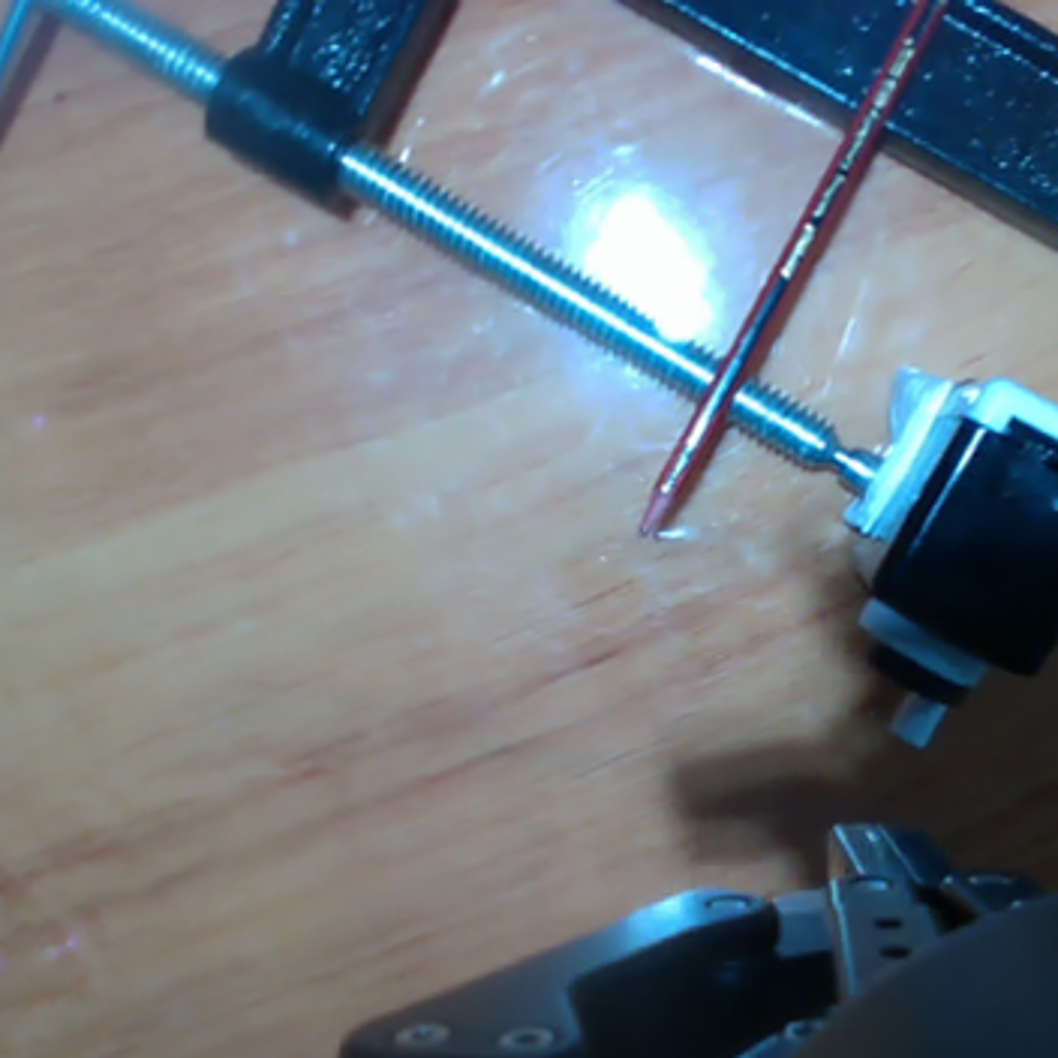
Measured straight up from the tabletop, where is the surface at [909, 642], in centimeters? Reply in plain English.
Its height is 7.3 cm.
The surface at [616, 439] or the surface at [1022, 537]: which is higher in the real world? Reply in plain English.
It's the surface at [1022, 537].
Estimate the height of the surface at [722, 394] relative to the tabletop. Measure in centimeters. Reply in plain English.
It's 2.3 cm up.
